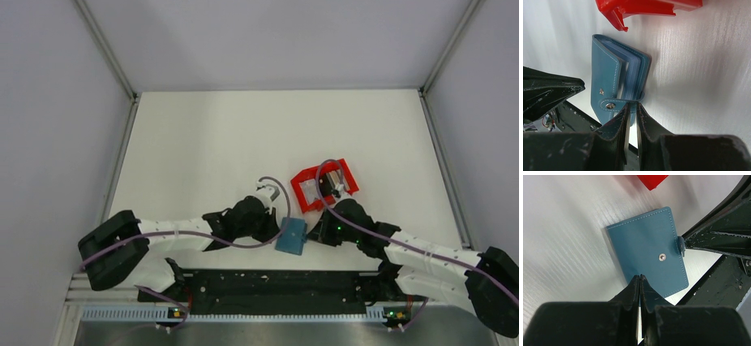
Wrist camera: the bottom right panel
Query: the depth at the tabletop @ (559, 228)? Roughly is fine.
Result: 5 inches
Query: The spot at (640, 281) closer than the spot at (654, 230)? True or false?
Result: true
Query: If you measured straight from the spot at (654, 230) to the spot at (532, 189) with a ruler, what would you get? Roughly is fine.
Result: 5 inches
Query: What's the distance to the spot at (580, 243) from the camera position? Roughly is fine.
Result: 6 inches
